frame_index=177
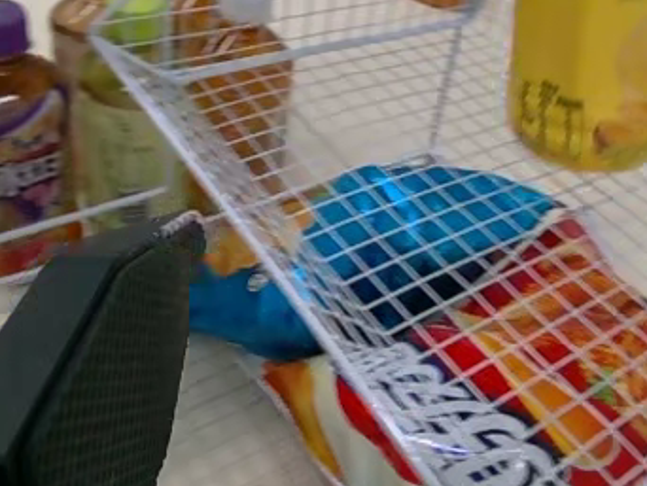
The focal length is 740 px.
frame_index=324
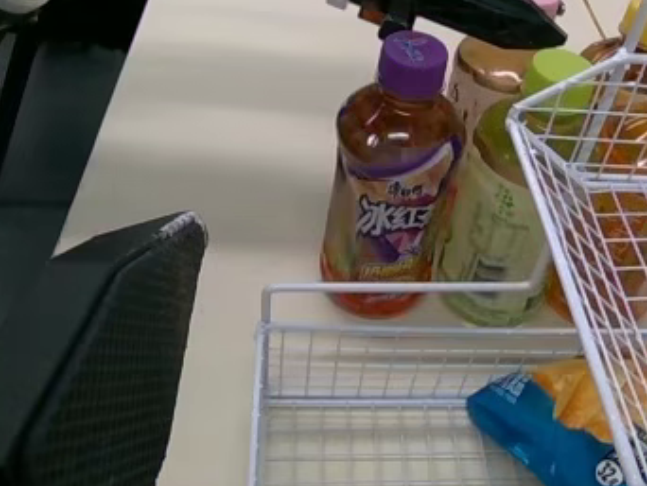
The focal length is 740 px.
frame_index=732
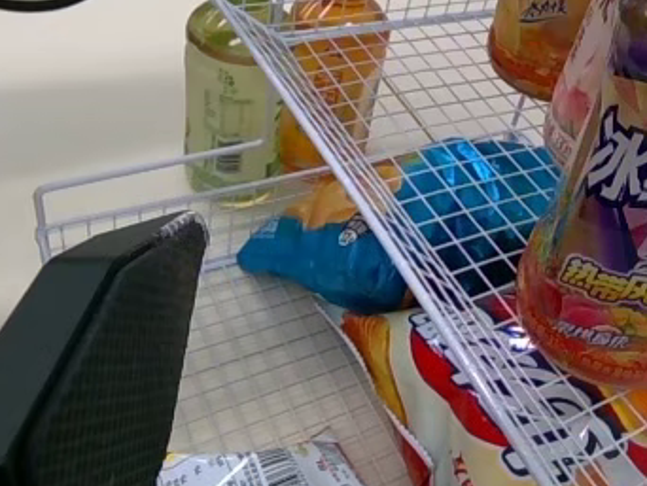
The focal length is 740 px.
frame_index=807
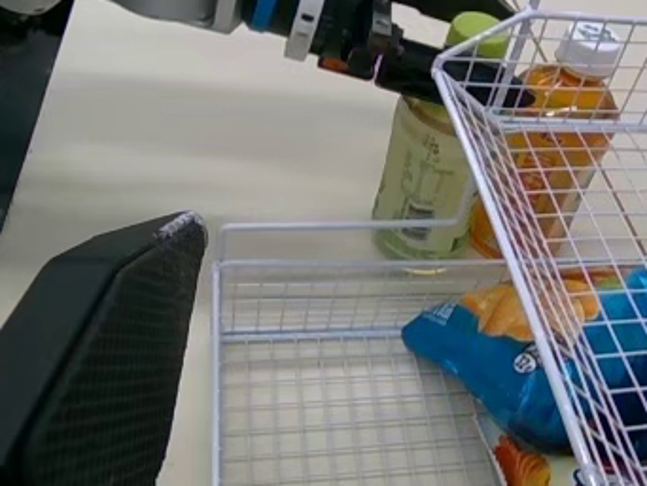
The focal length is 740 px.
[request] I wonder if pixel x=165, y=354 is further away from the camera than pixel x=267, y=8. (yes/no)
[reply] no
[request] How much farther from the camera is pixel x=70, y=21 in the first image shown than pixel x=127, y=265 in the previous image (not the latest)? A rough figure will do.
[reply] 34 centimetres
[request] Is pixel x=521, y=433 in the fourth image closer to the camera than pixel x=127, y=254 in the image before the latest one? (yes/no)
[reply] no
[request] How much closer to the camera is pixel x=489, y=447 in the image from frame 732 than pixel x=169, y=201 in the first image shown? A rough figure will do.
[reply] 13 centimetres
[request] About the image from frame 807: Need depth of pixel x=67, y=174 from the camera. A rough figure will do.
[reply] 47 centimetres
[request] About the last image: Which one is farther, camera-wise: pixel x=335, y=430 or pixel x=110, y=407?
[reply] pixel x=335, y=430
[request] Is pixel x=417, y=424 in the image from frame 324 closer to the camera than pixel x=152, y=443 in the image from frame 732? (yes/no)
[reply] no
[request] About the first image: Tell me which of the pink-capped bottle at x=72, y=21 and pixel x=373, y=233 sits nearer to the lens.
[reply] pixel x=373, y=233
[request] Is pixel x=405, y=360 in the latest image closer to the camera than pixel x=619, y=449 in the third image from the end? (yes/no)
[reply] no
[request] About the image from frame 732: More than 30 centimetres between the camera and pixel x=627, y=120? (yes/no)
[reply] no
